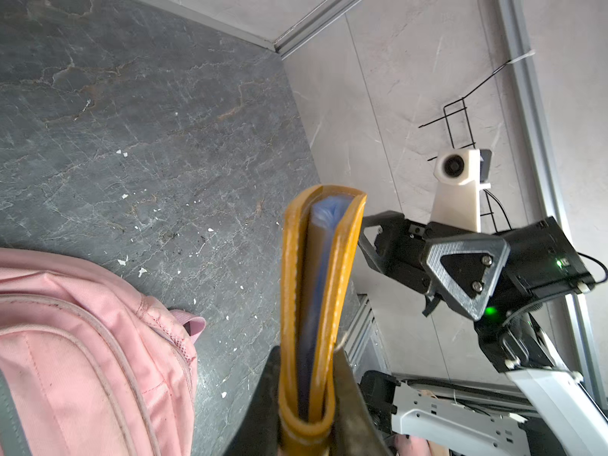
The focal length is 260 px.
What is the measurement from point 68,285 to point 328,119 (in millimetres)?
651

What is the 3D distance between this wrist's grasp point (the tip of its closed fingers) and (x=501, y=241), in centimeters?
19.4

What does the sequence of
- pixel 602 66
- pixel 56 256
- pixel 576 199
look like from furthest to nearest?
pixel 576 199 → pixel 602 66 → pixel 56 256

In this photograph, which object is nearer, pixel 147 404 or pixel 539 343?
pixel 147 404

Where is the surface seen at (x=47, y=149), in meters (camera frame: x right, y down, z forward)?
(-0.269, -0.078, 0.267)

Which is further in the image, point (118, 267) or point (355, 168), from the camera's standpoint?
point (355, 168)

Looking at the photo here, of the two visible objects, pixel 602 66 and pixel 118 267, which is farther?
pixel 602 66

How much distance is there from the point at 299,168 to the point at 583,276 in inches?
20.64

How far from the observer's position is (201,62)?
0.45m

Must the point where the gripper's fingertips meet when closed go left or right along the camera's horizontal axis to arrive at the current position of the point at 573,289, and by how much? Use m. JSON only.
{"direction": "right", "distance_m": 0.268}

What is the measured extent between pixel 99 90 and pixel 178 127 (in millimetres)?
99

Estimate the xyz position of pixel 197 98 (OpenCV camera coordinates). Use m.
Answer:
(-0.181, -0.208, 0.429)

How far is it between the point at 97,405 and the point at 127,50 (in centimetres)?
39.7

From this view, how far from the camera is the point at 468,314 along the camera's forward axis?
0.675 ft

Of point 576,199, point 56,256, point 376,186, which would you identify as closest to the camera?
point 56,256

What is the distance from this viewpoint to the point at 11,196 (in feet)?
0.80

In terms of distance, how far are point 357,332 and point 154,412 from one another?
563 mm

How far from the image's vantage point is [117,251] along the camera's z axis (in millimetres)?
303

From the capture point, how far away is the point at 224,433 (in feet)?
1.22

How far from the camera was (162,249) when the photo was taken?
1.132ft

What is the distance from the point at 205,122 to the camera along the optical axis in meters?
0.43

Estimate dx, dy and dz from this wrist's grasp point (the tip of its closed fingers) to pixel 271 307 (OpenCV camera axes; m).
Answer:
(-0.061, 0.091, 0.388)

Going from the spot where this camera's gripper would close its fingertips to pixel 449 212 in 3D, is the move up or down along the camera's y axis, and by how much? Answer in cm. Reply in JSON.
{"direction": "up", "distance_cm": 6.3}

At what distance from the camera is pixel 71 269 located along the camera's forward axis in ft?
0.80

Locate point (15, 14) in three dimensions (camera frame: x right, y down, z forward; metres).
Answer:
(-0.304, -0.210, 0.263)

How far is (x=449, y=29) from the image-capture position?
1.691 feet

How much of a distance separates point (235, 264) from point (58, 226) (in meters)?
0.23
